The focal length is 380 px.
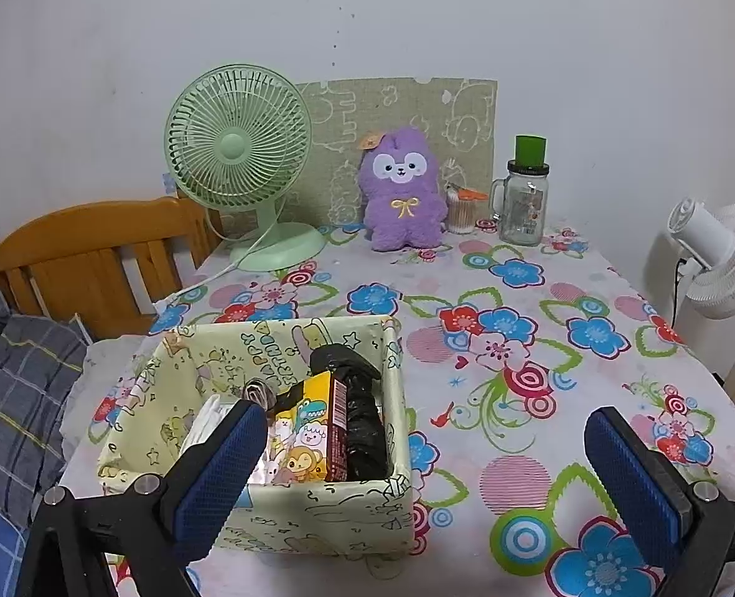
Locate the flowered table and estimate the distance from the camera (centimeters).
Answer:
(519, 357), 37.8 centimeters

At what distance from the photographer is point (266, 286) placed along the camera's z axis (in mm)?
568

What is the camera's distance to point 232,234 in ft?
2.537

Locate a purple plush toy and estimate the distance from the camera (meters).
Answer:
(401, 198), 0.609 meters

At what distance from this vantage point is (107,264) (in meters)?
0.781

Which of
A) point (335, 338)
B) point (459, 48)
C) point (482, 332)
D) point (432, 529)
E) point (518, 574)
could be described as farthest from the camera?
point (459, 48)

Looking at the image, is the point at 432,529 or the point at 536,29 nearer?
the point at 432,529

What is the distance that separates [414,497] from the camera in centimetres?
26.1

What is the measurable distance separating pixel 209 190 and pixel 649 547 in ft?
1.904

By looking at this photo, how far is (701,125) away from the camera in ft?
1.908

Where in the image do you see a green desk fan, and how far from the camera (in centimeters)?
(239, 158), 47.7 centimeters

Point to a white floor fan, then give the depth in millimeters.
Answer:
(724, 258), 546 millimeters

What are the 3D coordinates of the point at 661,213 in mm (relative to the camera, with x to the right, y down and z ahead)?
(703, -209, 711)

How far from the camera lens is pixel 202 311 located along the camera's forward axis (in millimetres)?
522

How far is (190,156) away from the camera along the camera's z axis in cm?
47.8

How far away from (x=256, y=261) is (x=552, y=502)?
543 millimetres

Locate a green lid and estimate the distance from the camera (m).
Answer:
[531, 151], 0.549 m

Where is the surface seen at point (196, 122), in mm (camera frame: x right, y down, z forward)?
(-244, -238, 452)

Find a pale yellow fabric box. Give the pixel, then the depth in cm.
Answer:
(170, 388), 28.1 cm

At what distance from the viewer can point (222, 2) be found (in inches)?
20.92

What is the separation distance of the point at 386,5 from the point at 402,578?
0.789 m

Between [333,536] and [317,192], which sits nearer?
[333,536]

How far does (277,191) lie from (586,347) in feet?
1.540
